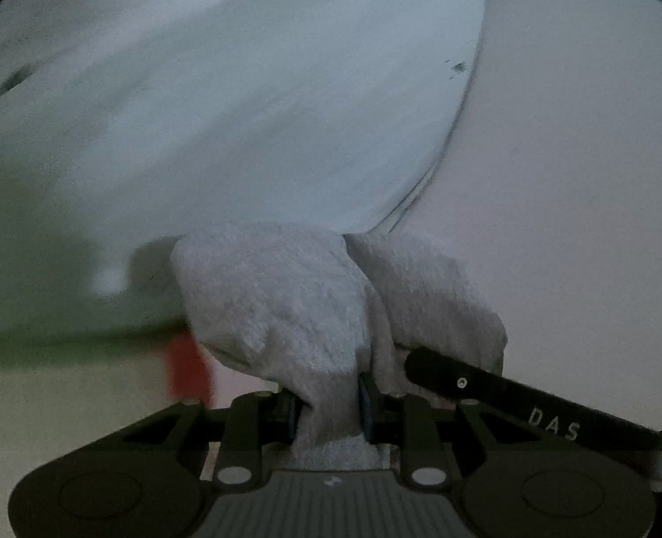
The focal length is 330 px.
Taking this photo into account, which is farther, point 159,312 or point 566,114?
point 159,312

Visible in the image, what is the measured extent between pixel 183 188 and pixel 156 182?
0.095 feet

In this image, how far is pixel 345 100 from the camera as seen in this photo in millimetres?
302

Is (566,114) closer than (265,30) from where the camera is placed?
No

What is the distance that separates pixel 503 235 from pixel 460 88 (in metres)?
0.209

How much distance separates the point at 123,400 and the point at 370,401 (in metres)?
0.338

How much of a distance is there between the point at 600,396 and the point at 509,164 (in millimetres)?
302

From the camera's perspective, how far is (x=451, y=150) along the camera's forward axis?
412mm

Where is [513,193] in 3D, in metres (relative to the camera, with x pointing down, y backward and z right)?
(-0.098, -0.351, 0.224)

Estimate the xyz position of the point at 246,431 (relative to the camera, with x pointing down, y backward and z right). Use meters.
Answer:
(0.041, -0.074, -0.022)

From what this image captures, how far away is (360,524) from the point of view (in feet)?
0.140

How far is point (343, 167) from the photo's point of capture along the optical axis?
0.365 meters

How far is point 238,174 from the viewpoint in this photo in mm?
308

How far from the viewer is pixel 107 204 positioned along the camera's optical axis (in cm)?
24.8

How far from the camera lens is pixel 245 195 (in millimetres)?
335

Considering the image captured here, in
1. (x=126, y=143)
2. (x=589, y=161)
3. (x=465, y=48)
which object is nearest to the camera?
(x=126, y=143)

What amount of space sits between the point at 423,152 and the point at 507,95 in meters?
0.150

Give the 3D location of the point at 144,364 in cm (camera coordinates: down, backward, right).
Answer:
(11.8, -36.0, -24.2)

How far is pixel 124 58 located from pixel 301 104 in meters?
0.168

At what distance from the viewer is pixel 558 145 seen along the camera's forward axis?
12.00 inches

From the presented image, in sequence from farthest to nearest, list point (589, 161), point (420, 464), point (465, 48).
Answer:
point (465, 48) → point (589, 161) → point (420, 464)

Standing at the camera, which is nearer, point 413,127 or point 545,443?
point 545,443

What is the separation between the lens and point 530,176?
334mm
